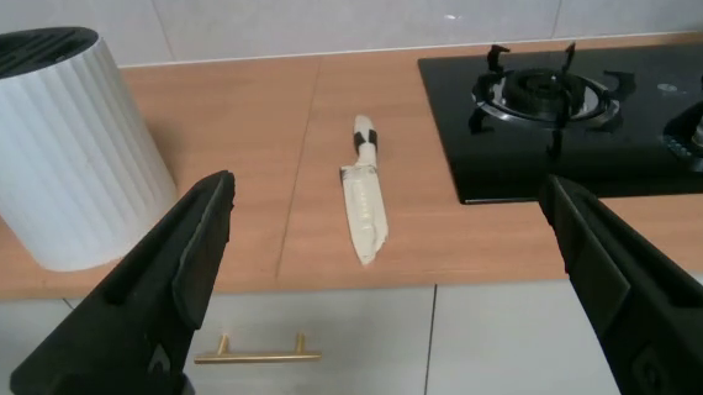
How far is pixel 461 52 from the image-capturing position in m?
0.814

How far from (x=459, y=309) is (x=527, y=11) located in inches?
27.95

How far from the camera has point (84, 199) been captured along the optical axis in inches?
14.95

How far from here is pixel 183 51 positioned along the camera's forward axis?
2.923 feet

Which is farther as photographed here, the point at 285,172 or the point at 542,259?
the point at 285,172

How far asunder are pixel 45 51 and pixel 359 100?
1.391ft

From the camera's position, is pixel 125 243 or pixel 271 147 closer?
pixel 125 243

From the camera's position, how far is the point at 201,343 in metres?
0.520

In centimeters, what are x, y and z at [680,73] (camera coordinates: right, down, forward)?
(56.2, -21.2, 67.3)

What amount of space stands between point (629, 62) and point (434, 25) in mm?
385

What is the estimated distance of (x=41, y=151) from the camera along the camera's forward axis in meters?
0.340

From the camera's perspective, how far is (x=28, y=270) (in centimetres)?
42.3

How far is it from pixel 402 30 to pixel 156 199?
661 mm

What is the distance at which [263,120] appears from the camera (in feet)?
2.082

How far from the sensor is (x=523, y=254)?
40.9 centimetres

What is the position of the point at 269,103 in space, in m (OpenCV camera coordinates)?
(-0.138, -0.158, 0.677)

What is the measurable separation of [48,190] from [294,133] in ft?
1.030

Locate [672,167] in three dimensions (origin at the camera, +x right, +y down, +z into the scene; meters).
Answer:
(0.401, -0.038, 0.492)

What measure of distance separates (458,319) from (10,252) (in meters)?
0.507

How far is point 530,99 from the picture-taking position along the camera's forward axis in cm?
61.0

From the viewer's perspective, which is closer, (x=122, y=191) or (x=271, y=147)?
(x=122, y=191)
